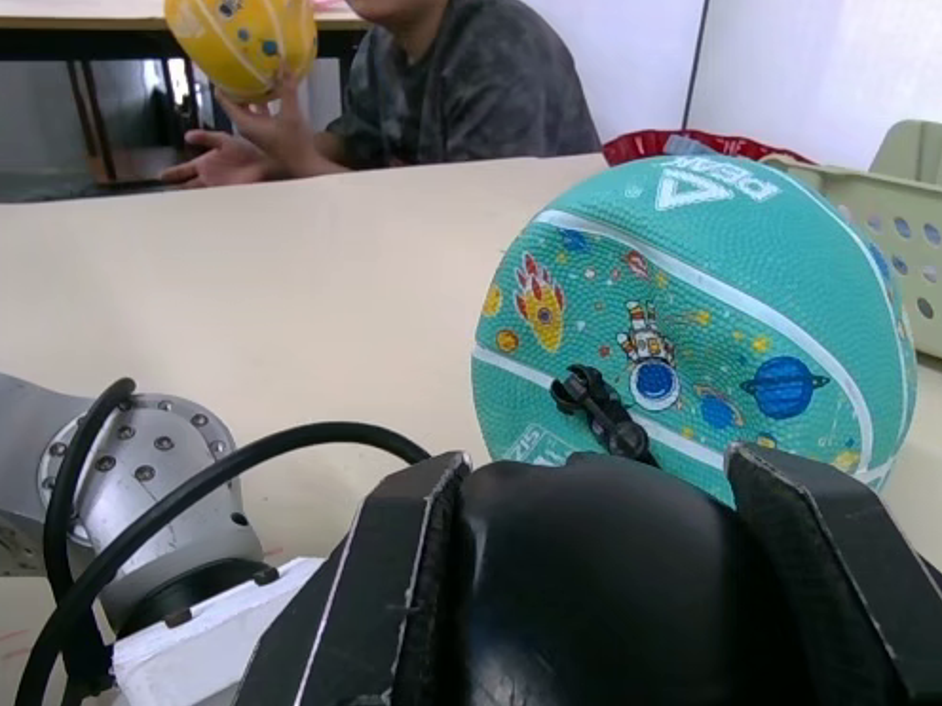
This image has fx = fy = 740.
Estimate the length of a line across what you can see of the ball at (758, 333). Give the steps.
Physical size: about 16.1 cm
Opposite edges: (493, 285), (915, 362)
Size in pixels = sqrt((915 - 493)^2 + (362 - 285)^2) = 429 px
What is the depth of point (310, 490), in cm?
34.7
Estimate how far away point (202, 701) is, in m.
0.15
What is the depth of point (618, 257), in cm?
25.8
